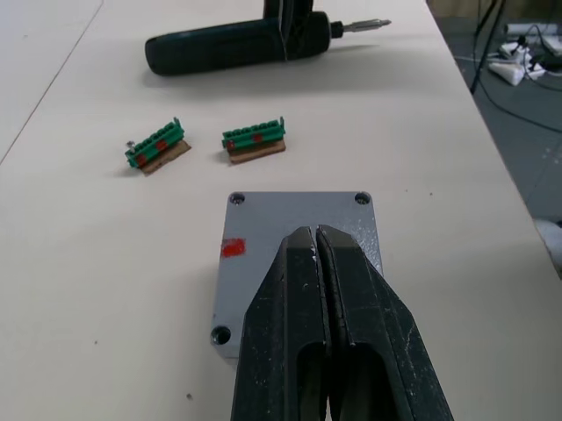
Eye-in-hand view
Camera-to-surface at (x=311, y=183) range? 0.236 metres
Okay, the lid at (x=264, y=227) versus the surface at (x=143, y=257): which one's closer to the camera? The lid at (x=264, y=227)
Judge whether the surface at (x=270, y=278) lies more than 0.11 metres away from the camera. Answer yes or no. No
